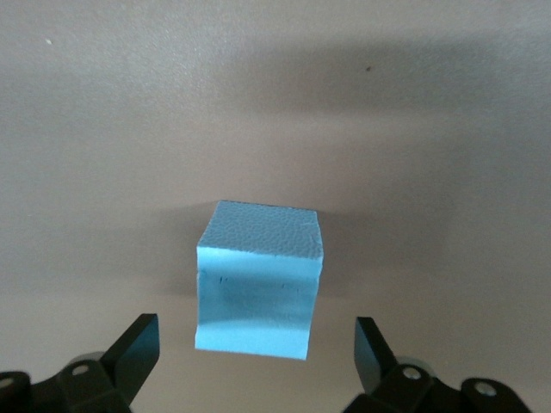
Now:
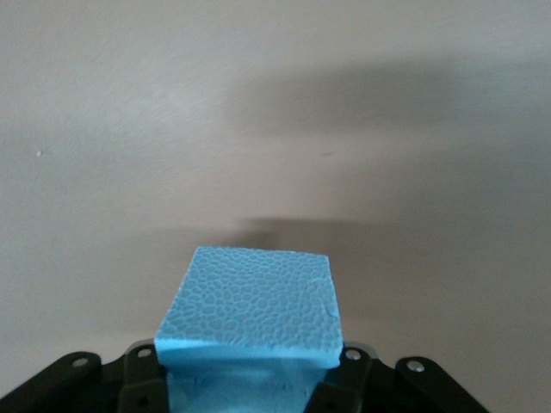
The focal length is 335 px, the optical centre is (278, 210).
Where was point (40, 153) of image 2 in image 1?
[56, 40]
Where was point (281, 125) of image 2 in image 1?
[330, 30]
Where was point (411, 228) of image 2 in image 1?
[449, 156]
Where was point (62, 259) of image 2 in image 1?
[76, 166]
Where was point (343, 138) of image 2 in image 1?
[394, 50]
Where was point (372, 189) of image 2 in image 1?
[416, 111]
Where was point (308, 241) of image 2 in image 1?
[343, 163]
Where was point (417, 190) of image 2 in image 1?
[461, 116]
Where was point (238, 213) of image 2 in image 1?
[272, 127]
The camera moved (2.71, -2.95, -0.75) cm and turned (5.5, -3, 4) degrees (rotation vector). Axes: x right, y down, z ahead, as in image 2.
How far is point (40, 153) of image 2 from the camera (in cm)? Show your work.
Match in image 1: (56, 40)
Lens distortion: small
Without the rotation = (56, 40) rotated by (-5.5, 3, -4) degrees = (79, 97)
Shift in y = 97 − 153 = -56 px
Pixels from centre = 97 − 210 = -113 px
Depth = (focal length × move down − pixels from centre × move ahead) / shift = (335 × (-2.95) − (-113) × (-0.75)) / (-56) = (-988.25 − 84.75) / (-56) = -1073 / (-56) = 19.2 cm
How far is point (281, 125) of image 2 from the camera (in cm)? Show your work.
Match in image 1: (330, 30)
Lens distortion: small
Without the rotation = (330, 30) rotated by (-5.5, 3, -4) degrees = (334, 65)
Shift in y = 65 − 125 = -60 px
Pixels from centre = 65 − 210 = -145 px
Depth = (focal length × move down − pixels from centre × move ahead) / shift = (335 × (-2.95) − (-145) × (-0.75)) / (-60) = (-988.25 − 108.75) / (-60) = -1097 / (-60) = 18.3 cm
